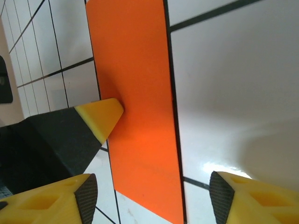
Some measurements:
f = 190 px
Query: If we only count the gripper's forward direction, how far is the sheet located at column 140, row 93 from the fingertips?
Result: 7.0 cm.
